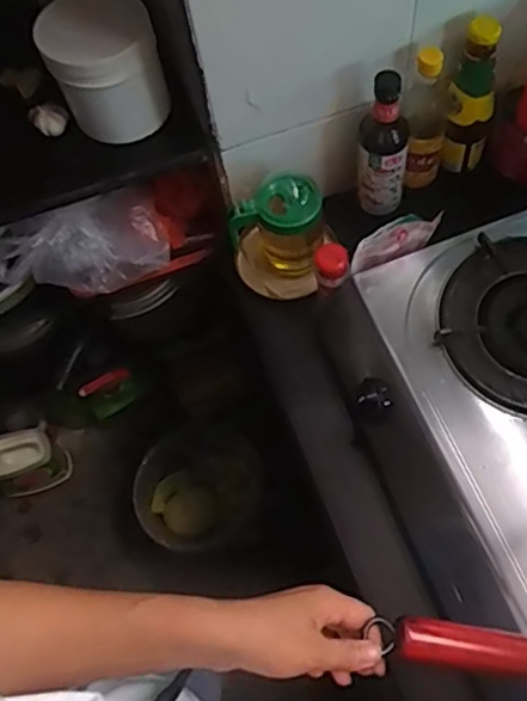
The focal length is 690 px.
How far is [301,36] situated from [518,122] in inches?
12.46

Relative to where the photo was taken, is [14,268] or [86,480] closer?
[14,268]

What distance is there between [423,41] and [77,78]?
0.411 meters

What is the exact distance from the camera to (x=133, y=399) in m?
1.520

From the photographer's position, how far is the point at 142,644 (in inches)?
19.32

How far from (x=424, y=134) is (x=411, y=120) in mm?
27

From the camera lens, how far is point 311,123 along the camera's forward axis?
33.97 inches

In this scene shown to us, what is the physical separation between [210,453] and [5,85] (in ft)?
2.599

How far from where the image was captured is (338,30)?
0.761 metres

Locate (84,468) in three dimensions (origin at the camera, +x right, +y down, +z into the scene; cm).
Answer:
(-38.1, 24.9, 158.5)

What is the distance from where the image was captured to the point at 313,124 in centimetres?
86.6

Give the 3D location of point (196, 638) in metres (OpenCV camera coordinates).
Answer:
(-0.042, 0.192, 0.490)

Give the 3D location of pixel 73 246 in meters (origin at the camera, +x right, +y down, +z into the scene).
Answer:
(-0.253, -0.145, 0.964)

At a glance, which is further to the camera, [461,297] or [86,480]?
[86,480]

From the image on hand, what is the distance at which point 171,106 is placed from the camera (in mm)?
850

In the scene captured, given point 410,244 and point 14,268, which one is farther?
point 14,268

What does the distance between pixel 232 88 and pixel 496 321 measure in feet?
1.369

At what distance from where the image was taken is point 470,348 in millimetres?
763

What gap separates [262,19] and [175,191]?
1.108 feet

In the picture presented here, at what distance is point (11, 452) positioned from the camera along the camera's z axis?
1.434 meters

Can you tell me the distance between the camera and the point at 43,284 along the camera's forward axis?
1.042m

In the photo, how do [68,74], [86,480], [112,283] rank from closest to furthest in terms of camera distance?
[68,74] < [112,283] < [86,480]

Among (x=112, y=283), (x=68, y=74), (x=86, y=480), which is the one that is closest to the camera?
(x=68, y=74)
